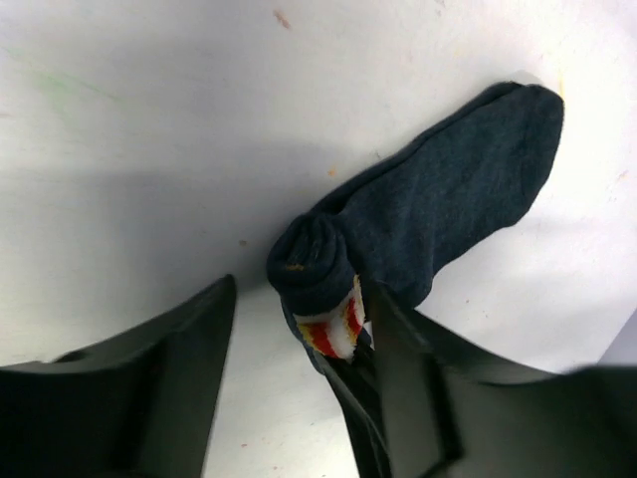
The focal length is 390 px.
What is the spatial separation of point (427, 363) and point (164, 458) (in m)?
0.064

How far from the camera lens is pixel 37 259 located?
0.112m

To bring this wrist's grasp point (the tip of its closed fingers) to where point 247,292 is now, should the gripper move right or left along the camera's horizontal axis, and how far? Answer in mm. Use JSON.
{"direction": "left", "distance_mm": 22}

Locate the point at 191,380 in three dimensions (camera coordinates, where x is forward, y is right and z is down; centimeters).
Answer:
(10.7, -3.5, 3.8)

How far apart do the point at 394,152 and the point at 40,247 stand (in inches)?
5.10

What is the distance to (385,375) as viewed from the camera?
130 millimetres

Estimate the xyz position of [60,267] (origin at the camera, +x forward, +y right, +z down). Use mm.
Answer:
(116, -77, 8)

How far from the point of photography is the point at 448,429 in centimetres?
6.7

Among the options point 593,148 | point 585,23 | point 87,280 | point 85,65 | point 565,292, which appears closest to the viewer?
point 85,65

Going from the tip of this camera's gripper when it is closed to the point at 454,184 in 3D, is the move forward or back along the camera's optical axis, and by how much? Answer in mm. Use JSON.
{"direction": "forward", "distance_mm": 33}

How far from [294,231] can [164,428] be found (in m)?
0.079

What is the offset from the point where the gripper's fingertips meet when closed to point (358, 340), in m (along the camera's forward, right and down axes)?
(0.016, 0.024, 0.024)

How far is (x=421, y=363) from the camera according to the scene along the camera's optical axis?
0.085 metres

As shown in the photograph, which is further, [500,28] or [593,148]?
[593,148]

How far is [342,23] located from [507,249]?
190mm

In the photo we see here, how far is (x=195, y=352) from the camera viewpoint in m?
0.110

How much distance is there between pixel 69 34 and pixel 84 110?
0.017 metres

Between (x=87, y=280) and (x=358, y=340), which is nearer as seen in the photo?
(x=87, y=280)

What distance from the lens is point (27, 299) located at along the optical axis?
0.380 feet

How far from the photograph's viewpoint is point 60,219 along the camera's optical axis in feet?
0.361

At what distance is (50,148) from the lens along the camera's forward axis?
3.96 inches

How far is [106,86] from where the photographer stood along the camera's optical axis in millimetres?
100

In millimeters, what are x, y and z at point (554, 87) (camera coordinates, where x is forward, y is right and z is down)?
(197, 121, -79)

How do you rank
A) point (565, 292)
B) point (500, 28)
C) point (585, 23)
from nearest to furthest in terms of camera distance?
point (500, 28) < point (585, 23) < point (565, 292)

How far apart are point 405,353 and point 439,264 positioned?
113 mm

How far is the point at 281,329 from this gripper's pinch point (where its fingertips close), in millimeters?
39

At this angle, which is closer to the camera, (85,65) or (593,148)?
(85,65)
